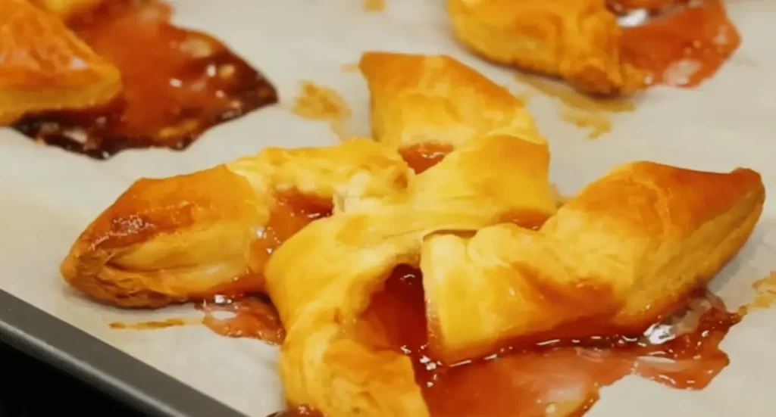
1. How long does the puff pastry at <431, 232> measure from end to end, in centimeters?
11.0
